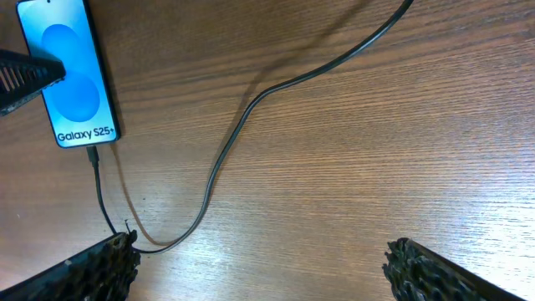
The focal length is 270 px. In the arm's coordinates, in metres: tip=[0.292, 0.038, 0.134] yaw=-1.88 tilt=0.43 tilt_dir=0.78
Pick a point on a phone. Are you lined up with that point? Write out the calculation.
Phone: pixel (56, 21)
Where the gripper would land: (331, 155)
Error right in the picture ≈ -0.289 m
Error up in the picture ≈ 0.123 m
Picture right, in the arm's axes = (cos(yaw), sin(yaw)) = (cos(-1.88), sin(-1.88)) = (-0.304, -0.953)
Picture up, in the arm's axes = (-sin(yaw), cos(yaw)) = (0.953, -0.304)
Move = error right × picture right + error up × picture up = -0.289 × (-0.304, -0.953) + 0.123 × (0.953, -0.304) = (0.205, 0.238) m
New position = tip + move = (0.292, 0.038) + (0.205, 0.238) = (0.497, 0.276) m
Distance to move = √(0.205² + 0.238²) = 0.314 m
Lined up (within 0.02 m)? 0.314 ≥ 0.02, so no
